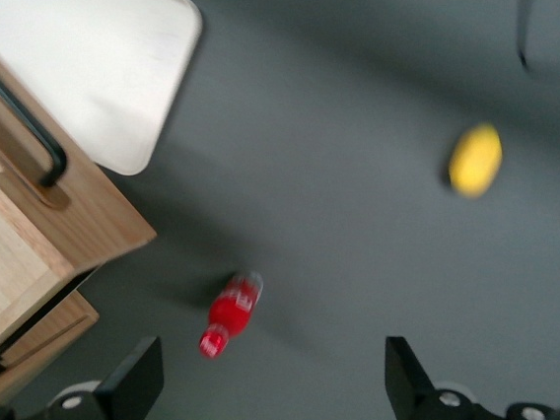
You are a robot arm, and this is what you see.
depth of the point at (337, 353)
60.5cm
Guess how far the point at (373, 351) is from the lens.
59.8cm
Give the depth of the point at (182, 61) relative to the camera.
56.3cm
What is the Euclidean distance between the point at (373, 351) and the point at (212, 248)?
30.4cm
